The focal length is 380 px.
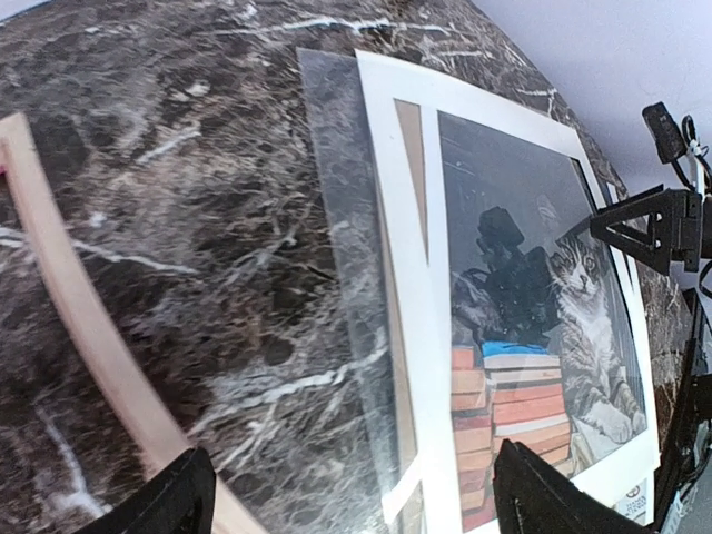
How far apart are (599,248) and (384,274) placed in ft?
0.852

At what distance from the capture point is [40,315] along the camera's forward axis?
14.3cm

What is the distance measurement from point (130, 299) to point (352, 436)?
0.428 ft

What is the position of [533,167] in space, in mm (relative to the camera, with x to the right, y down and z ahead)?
(178, -96, 325)

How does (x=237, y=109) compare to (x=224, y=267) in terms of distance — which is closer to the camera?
(x=224, y=267)

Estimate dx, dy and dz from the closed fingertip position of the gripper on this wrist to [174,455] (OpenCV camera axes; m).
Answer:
(-0.074, 0.023, 0.042)

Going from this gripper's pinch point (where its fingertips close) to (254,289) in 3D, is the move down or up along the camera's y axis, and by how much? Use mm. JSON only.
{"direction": "up", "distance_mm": 43}

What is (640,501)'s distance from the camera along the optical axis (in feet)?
0.805

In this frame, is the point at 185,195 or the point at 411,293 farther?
the point at 411,293

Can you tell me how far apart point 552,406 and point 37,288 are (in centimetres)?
33.0

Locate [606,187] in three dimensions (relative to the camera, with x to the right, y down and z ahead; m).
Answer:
(0.323, -0.100, 0.390)

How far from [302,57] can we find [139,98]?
0.127 metres

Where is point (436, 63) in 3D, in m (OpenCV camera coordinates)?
(0.088, -0.199, 0.328)

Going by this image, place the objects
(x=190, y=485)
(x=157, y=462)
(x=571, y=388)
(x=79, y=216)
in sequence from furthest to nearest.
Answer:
(x=571, y=388)
(x=79, y=216)
(x=157, y=462)
(x=190, y=485)

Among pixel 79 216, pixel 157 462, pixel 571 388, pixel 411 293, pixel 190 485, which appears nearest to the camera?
pixel 190 485

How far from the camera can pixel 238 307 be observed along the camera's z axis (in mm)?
185

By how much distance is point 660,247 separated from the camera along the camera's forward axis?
23.1cm

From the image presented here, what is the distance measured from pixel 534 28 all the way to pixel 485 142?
1.138ft

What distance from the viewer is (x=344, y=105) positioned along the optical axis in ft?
0.849

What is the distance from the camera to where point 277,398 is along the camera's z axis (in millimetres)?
177

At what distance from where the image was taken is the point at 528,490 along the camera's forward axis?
71 millimetres

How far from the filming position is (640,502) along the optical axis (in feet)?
0.803

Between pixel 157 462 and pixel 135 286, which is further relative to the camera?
pixel 135 286

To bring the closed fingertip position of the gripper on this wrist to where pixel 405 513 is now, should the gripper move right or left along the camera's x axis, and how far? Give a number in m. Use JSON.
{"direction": "right", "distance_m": 0.030}

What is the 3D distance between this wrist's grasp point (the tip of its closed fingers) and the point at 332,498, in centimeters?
9.9

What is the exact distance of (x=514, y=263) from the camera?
0.881 feet

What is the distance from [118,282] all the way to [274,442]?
4.29 inches
